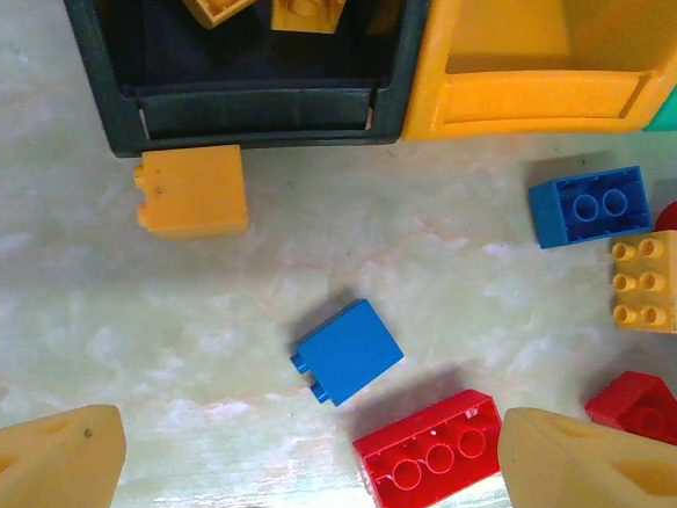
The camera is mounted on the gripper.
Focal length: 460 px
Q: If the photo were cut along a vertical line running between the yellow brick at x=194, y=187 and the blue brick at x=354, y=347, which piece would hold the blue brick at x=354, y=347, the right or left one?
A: right
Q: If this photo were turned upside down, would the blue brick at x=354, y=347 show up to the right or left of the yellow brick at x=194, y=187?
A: left
